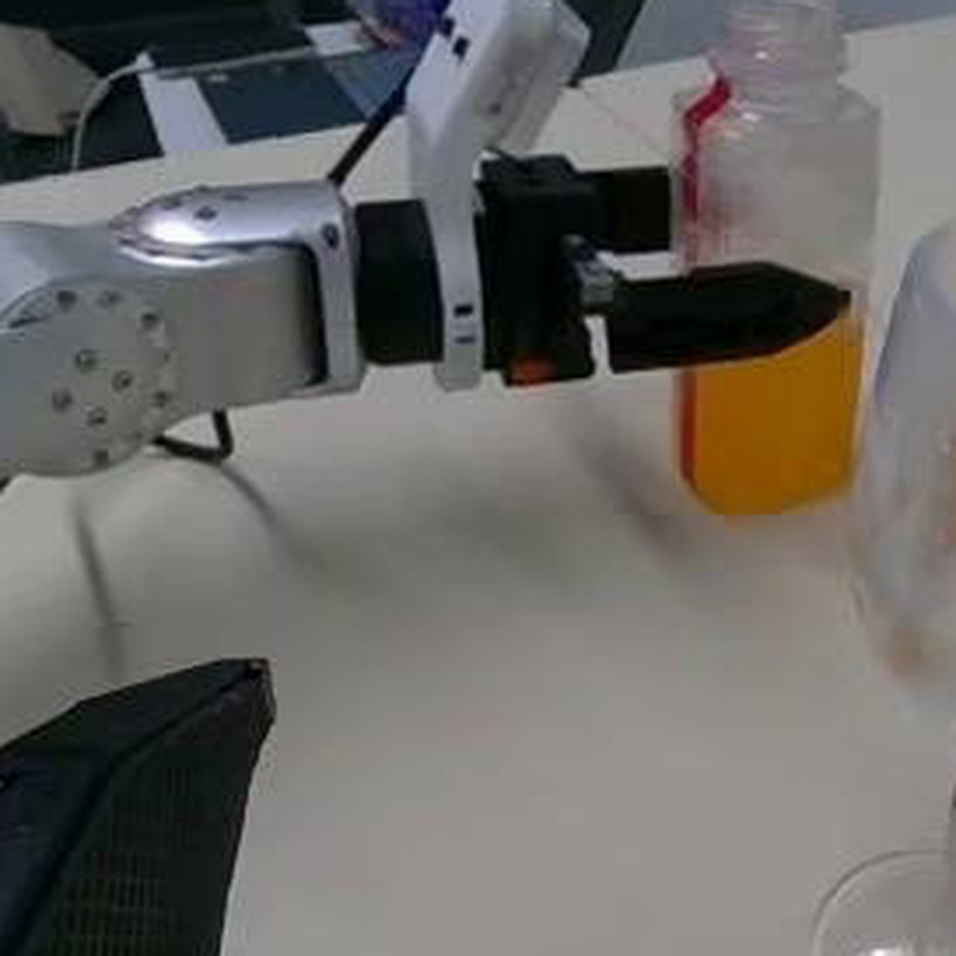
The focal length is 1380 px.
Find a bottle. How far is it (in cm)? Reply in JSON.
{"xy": [772, 141], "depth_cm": 37.8}
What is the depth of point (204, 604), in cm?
42.7
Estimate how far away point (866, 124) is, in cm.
39.8
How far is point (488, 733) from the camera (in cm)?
38.0
